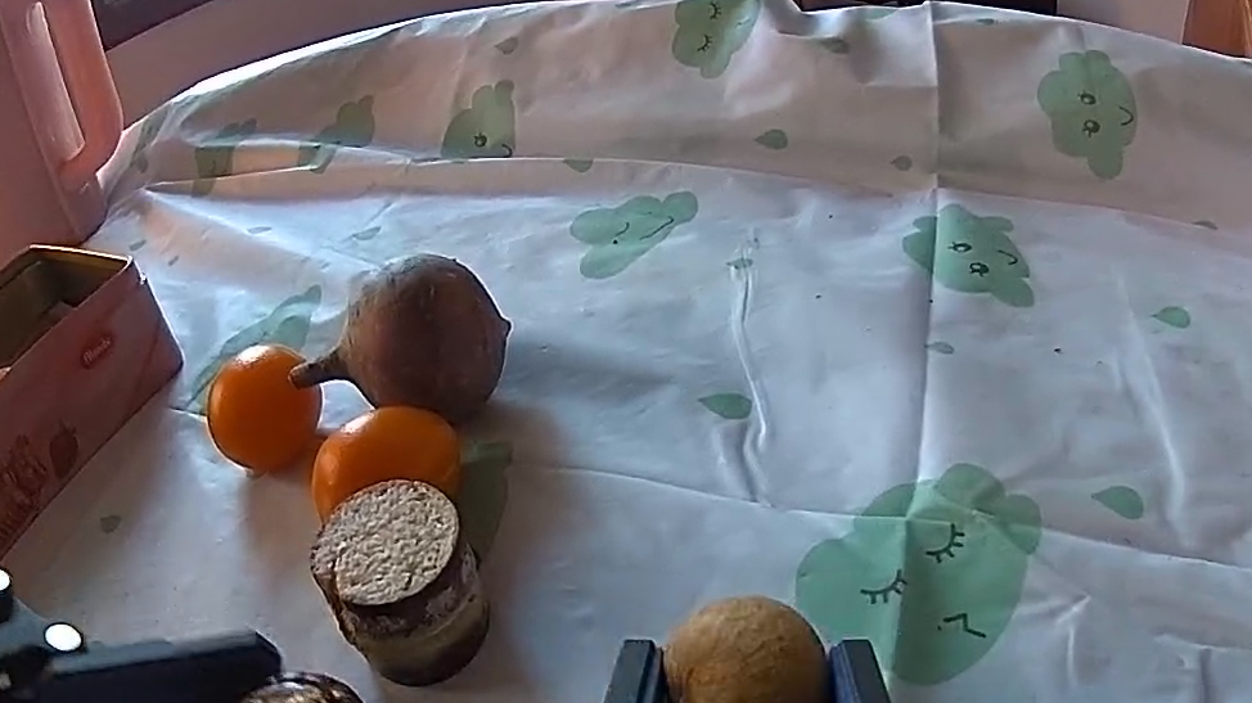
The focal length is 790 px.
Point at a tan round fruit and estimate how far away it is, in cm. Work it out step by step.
Position in the image: (746, 667)
Opposite edges: (670, 700), (826, 683)
Span in the image = √((826 − 670)² + (700 − 683)²) = 157 px
Actual span ≈ 2.2 cm
Depth = focal length × actual span / span in the image = 790 × 2.2 / 157 = 11.1 cm
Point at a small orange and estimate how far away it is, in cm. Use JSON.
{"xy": [261, 418], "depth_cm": 19.0}
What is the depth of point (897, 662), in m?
0.147
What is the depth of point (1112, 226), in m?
0.274
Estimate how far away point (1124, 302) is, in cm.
23.8
